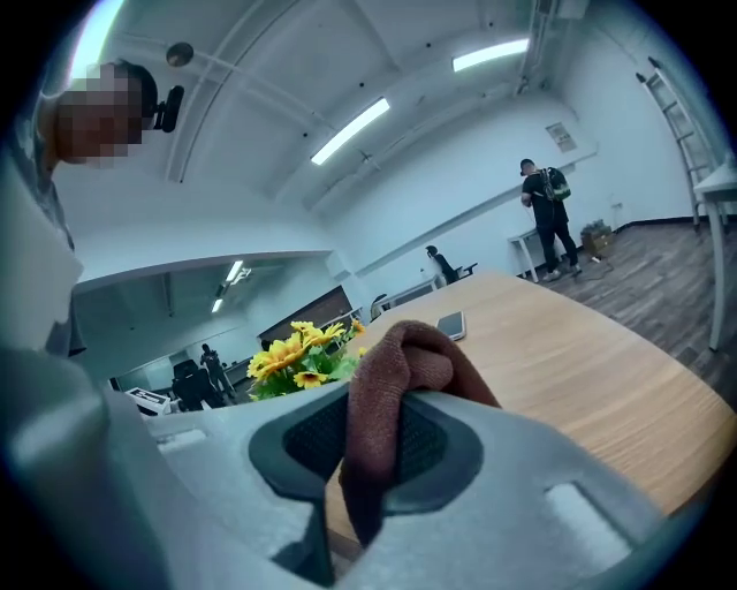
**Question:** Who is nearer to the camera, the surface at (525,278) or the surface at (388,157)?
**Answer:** the surface at (525,278)

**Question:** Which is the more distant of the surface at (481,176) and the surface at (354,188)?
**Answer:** the surface at (354,188)

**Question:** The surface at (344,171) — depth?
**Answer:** 2.88 m

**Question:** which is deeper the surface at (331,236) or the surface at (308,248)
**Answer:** the surface at (331,236)

